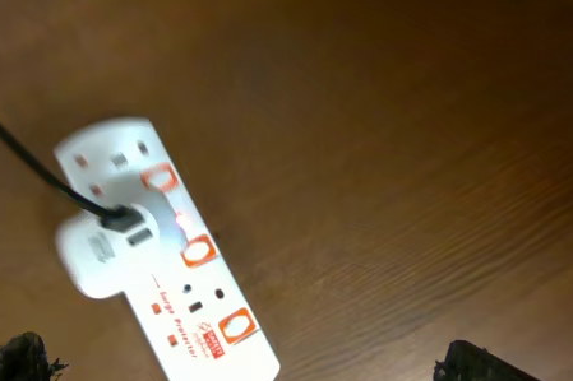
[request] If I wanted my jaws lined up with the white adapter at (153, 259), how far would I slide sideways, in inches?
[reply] 2.2 inches left or so.
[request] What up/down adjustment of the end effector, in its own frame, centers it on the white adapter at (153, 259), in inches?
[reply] It's 2.3 inches down in the gripper's frame.
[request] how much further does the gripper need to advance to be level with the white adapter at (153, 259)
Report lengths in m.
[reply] 0.136 meters ahead.
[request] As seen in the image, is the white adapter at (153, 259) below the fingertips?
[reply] No.
